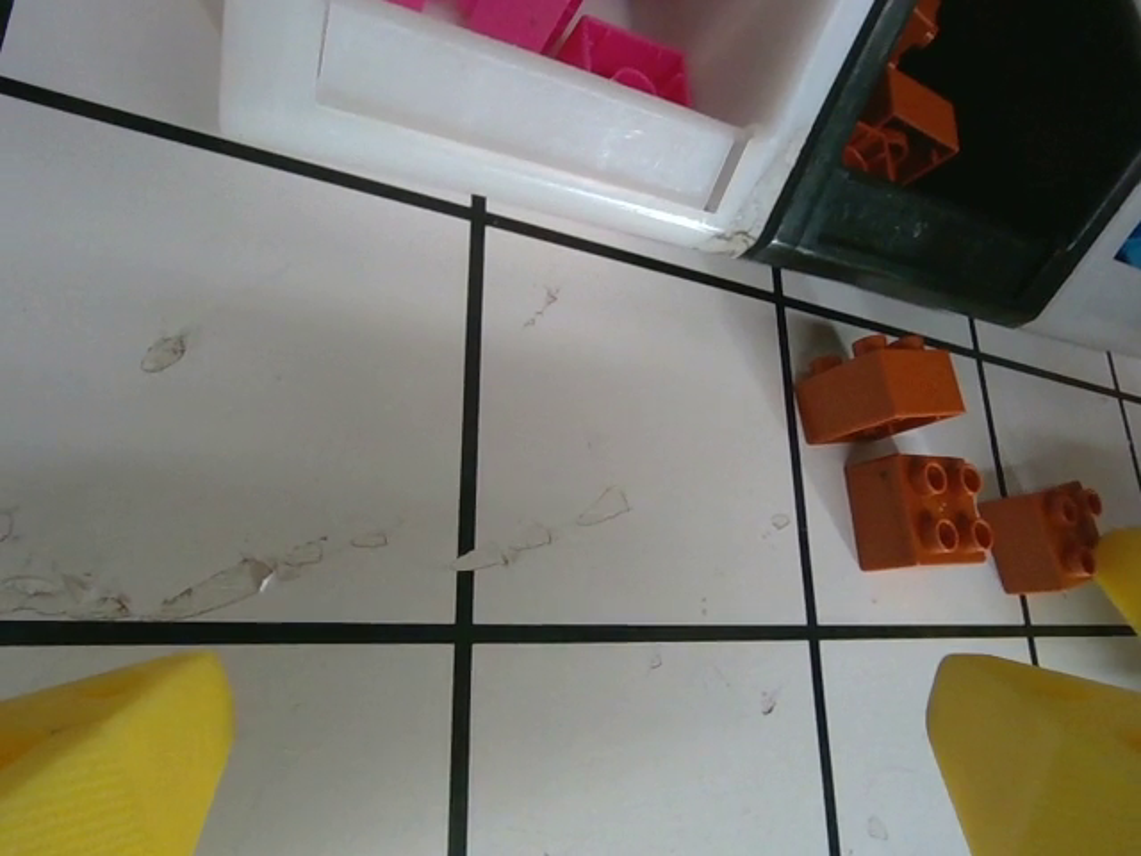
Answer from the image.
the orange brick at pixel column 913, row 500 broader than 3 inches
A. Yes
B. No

B.

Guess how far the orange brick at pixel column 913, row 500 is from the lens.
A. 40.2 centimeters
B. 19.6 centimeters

B.

